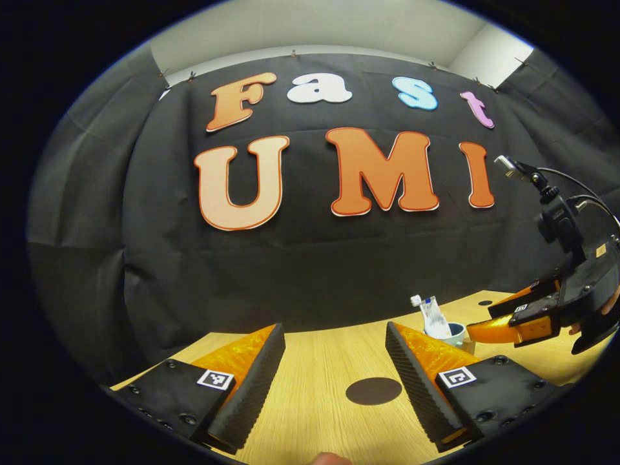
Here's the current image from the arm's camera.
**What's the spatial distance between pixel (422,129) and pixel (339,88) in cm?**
37.1 cm

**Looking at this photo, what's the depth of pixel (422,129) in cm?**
61.5 cm

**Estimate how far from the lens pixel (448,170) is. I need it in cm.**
61.2 cm

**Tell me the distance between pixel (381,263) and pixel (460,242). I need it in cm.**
33.8 cm

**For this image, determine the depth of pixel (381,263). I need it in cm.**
61.4 cm

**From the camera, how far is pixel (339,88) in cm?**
62.1 cm

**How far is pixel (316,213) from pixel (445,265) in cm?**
50.5 cm

